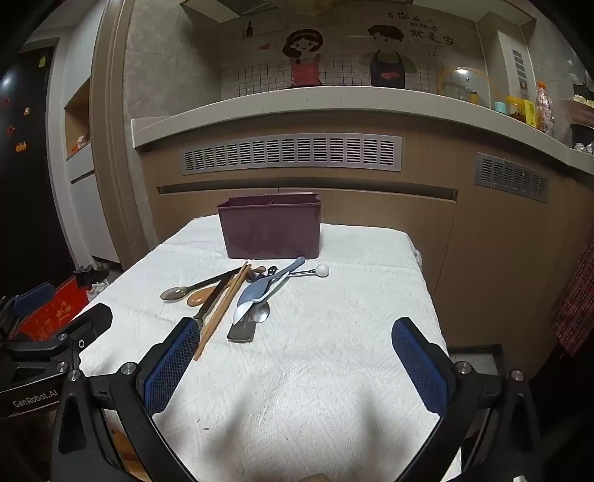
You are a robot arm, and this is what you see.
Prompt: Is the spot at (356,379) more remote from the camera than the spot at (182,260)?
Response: Nope.

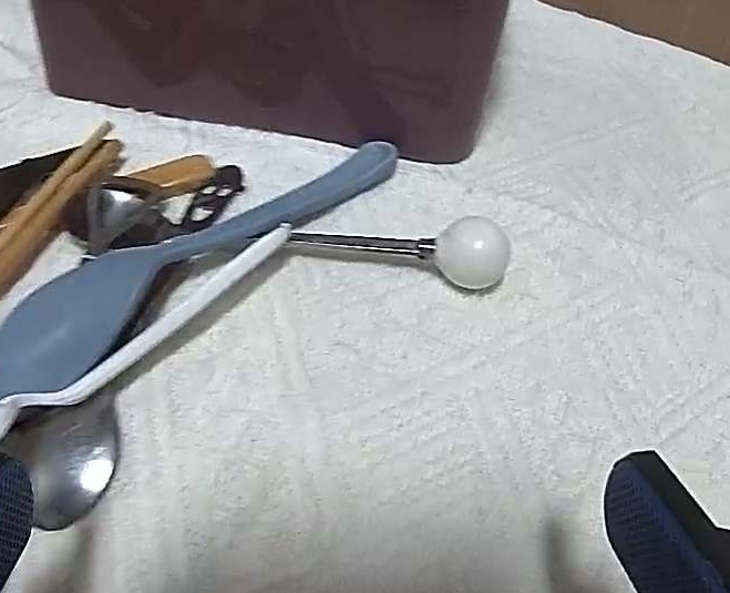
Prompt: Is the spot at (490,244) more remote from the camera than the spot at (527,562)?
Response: Yep.

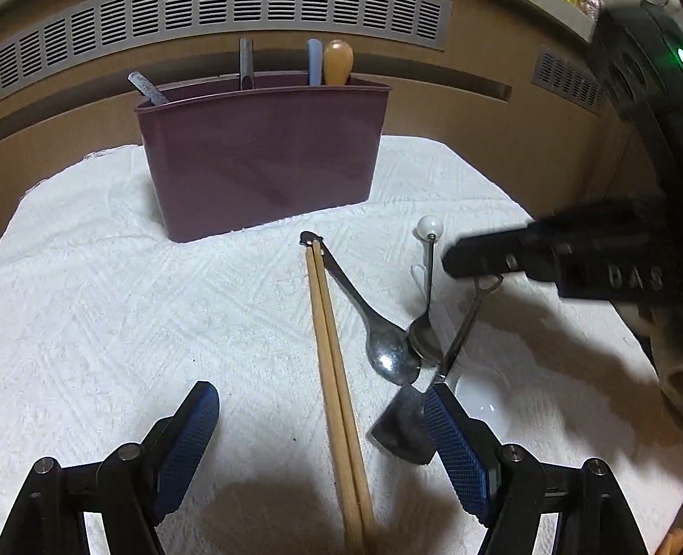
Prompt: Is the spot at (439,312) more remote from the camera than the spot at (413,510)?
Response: Yep.

